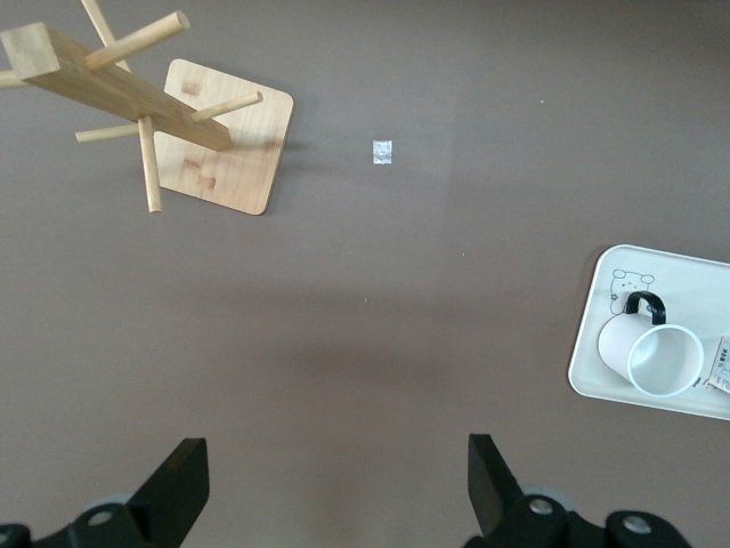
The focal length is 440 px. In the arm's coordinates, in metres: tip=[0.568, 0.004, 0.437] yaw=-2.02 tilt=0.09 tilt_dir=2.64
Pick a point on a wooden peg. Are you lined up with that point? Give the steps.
Wooden peg: at (145, 122)
Going straight down, the gripper lands at: (362, 266)
Gap right in the picture ≈ -0.168 m
Gap up in the picture ≈ 0.154 m
Picture right, in the arm's axes = (cos(yaw), sin(yaw)) = (cos(-2.02), sin(-2.02)) = (-0.434, -0.901)
Picture up, in the arm's axes = (-sin(yaw), cos(yaw)) = (0.901, -0.434)
Move = gap right × picture right + gap up × picture up = -0.168 × (-0.434, -0.901) + 0.154 × (0.901, -0.434) = (0.212, 0.085) m
New position = tip + move = (0.568, 0.004) + (0.212, 0.085) = (0.780, 0.089) m
Distance to move = √(0.212² + 0.085²) = 0.228 m
Lined up (within 0.02 m)? 0.228 ≥ 0.02, so no
